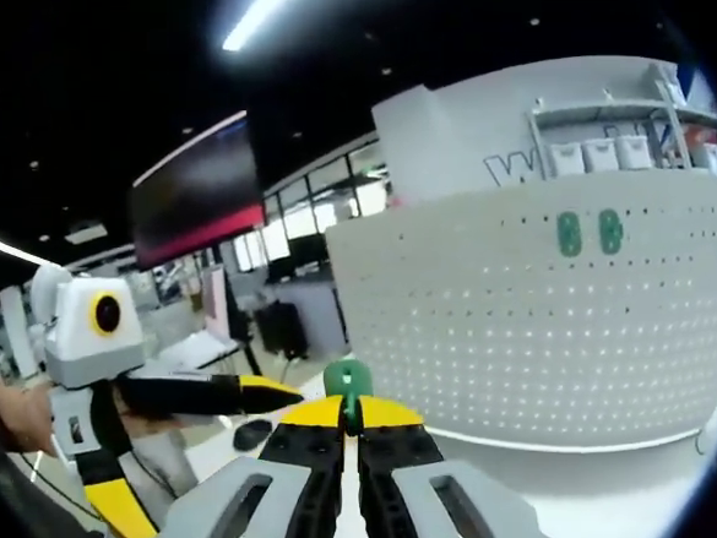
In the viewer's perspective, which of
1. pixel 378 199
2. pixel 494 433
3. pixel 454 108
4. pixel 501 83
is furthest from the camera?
pixel 378 199

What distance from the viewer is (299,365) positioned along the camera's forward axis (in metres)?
2.48

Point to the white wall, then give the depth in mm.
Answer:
(444,132), 2399 mm

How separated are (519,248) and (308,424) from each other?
0.857 ft

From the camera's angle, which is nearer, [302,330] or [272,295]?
[302,330]

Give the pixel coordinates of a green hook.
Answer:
[347, 384]

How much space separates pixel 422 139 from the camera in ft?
8.28

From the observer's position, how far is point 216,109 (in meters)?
2.00

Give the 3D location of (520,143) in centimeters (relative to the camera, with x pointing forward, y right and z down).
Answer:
(201.0, 162.4, -125.9)

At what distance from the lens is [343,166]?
4051 mm

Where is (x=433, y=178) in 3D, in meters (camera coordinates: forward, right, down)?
(2.595, 0.805, -0.976)

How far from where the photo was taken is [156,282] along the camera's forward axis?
366.9cm

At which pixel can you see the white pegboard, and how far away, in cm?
(542, 329), 23.7 cm

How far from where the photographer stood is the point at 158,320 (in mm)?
3449

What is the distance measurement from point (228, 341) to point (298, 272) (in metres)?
2.20

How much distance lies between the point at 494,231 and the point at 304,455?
0.27 m

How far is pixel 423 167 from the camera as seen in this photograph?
260.9 centimetres

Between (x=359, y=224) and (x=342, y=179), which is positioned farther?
(x=342, y=179)

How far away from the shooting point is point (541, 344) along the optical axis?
0.24 m

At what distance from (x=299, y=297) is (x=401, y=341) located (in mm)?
2334
